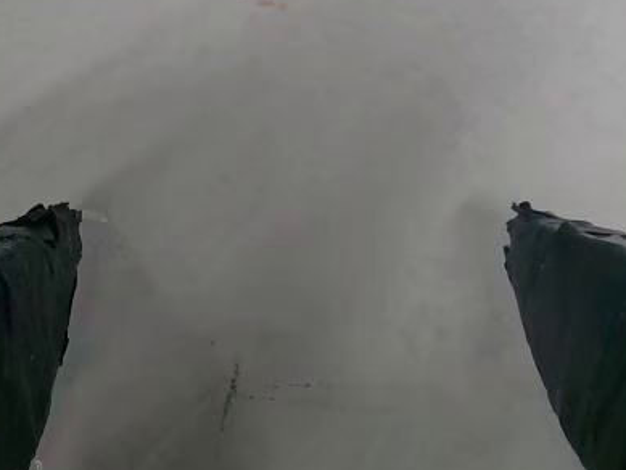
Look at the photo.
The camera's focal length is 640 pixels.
Q: Is the surface at (95, 103) nearer than 30cm to the camera or not?
A: Yes.
Q: How far is the surface at (541, 284) from where the picture was taken (centimeters)?
A: Around 9.3cm.
Q: How far into the scene is the surface at (578, 230), counting from the camera (centimeters)?
A: Around 8.9cm.
